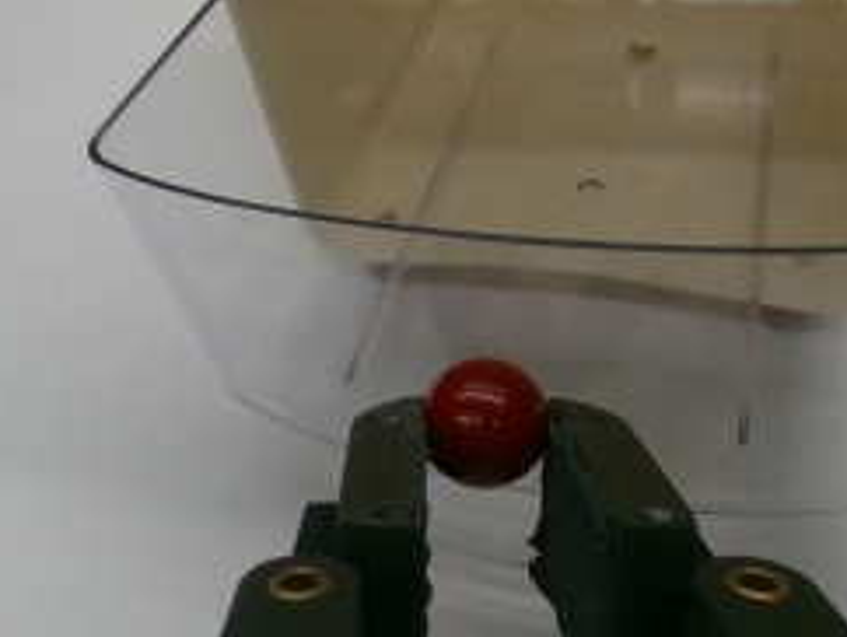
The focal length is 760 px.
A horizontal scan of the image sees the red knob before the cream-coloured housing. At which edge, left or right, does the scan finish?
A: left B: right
B

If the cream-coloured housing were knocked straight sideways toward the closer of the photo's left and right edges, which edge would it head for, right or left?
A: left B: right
B

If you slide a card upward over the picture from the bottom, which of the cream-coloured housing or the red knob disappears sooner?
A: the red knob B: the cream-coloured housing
A

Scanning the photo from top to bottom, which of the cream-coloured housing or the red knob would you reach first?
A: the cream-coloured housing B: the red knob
A

